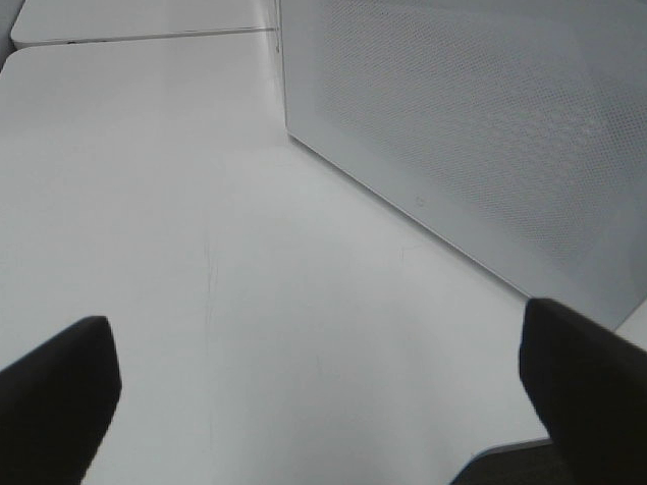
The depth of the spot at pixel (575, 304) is 37 cm.
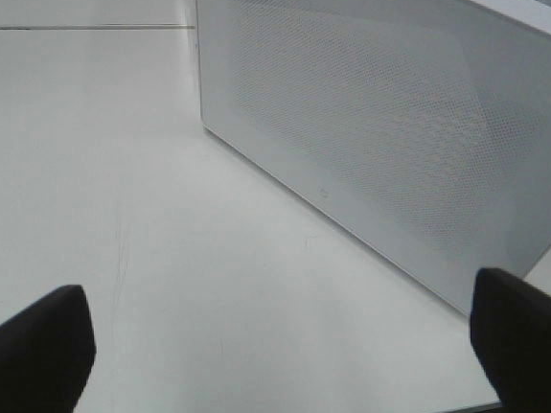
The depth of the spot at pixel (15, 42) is 64 cm.
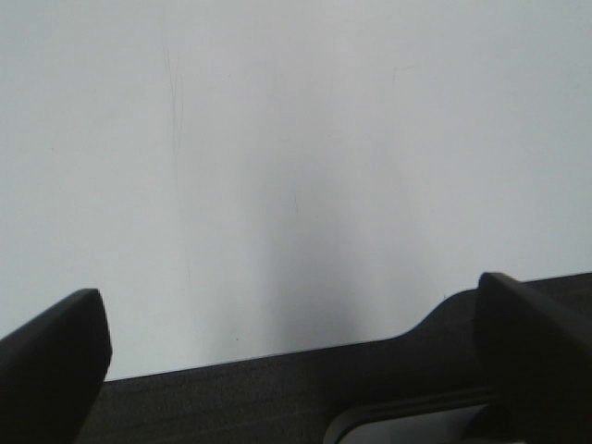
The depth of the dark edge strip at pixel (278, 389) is 31 cm.
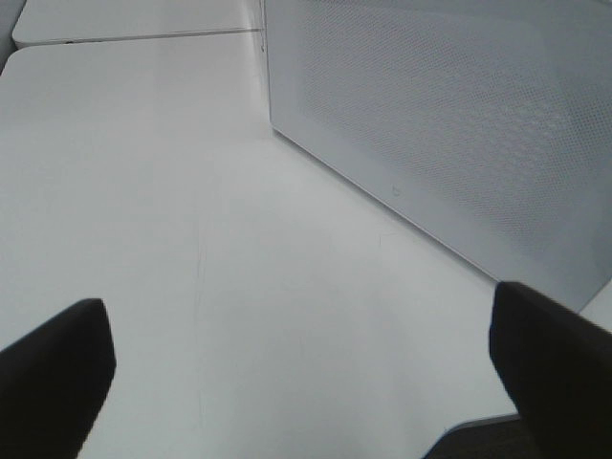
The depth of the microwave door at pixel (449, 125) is 35 cm.
